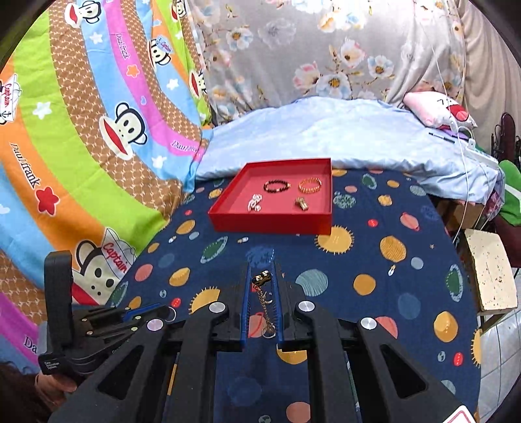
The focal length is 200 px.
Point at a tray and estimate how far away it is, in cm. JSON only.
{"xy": [270, 221], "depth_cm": 36.6}
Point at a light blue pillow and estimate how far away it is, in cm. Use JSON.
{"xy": [342, 129], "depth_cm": 70.9}
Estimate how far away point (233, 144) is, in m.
0.764
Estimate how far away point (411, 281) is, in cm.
23.3
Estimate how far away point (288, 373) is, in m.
0.188
